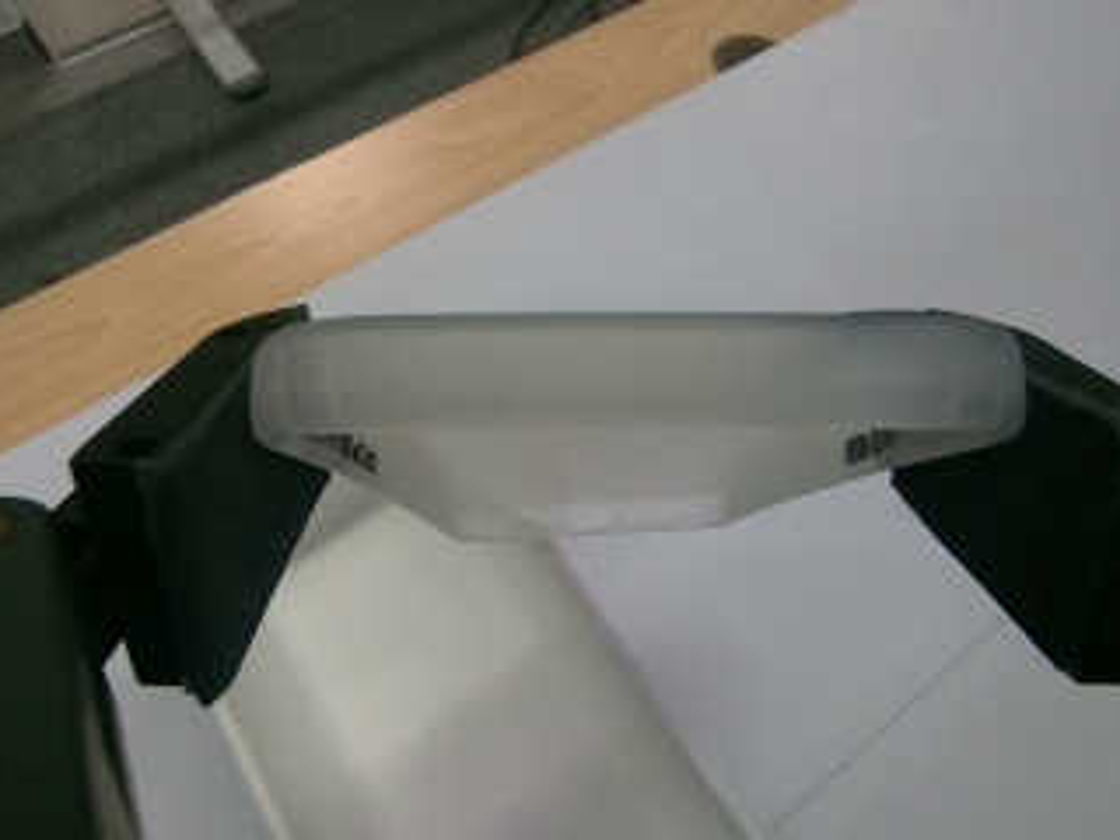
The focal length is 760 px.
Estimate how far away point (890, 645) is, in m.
0.290
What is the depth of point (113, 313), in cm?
38.5
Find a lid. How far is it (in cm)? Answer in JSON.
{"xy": [635, 411], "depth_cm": 7.7}
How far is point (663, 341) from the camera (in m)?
0.077
